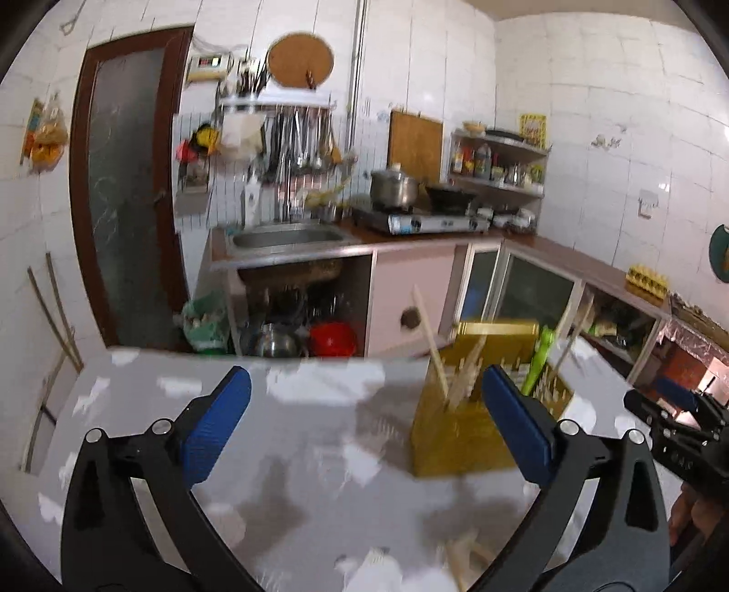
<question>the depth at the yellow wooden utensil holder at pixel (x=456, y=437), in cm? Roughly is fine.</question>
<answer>23 centimetres, roughly.</answer>
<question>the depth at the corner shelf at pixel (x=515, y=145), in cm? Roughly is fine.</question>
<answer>152 centimetres, roughly.</answer>
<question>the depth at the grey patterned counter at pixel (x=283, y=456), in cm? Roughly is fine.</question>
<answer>27 centimetres, roughly.</answer>
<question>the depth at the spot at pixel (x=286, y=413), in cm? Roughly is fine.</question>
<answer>33 centimetres, roughly.</answer>
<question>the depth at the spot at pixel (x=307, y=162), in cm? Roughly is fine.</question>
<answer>126 centimetres, roughly.</answer>
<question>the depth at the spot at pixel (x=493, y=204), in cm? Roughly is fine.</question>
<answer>205 centimetres, roughly.</answer>
